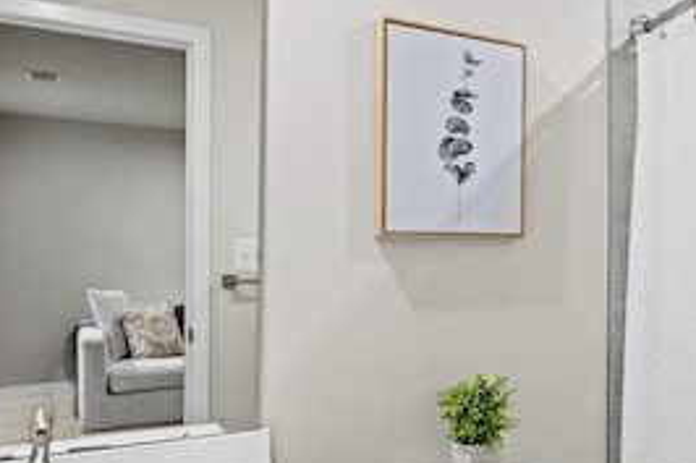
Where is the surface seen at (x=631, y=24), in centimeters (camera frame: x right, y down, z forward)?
(77, -56, 196)

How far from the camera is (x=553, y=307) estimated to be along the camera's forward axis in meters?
1.90

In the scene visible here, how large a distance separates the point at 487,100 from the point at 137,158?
781 millimetres

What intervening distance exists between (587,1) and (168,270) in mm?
1244

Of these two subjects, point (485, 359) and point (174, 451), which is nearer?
point (174, 451)

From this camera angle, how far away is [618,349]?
1953mm

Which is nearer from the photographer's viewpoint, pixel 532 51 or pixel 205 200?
pixel 205 200

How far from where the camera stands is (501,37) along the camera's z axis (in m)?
1.85

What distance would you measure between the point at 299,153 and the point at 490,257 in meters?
0.53

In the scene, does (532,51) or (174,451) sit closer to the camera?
(174,451)

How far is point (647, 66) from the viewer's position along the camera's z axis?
1.85 m

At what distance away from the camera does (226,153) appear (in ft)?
5.28

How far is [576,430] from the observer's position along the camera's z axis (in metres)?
1.91

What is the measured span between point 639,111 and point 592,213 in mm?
295

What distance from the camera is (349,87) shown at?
1699 mm

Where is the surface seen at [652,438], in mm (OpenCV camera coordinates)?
(763, 520, 1766)

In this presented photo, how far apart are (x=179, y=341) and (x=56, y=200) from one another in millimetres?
337

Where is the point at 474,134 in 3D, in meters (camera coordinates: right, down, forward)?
(0.31, -0.23, 1.80)

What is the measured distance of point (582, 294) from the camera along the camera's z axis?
1932mm

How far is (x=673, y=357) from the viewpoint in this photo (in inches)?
67.2

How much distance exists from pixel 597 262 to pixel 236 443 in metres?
1.02
